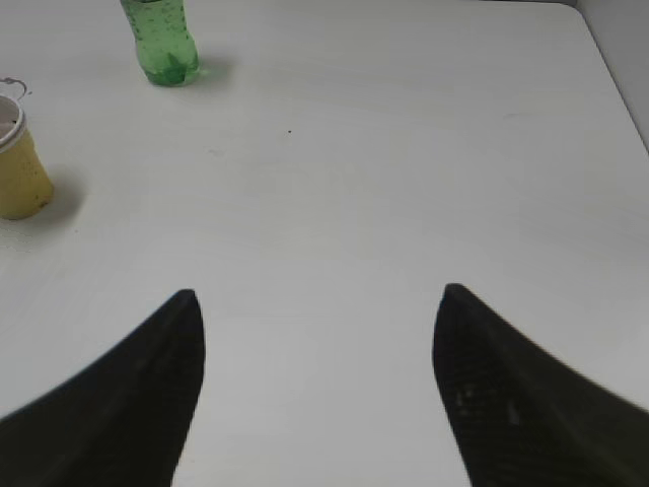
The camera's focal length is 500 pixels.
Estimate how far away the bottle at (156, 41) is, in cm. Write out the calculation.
Real size ≈ 5.2 cm
Edge pixels: (136, 47), (189, 32)
Size in the image = √((189 - 136)² + (47 - 32)²) = 55 px
Depth = focal length · real size / size in the image = 500 · 5.2 / 55 = 47.3 cm
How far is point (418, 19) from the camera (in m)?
0.594
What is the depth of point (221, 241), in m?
0.402
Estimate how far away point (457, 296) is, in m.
0.113
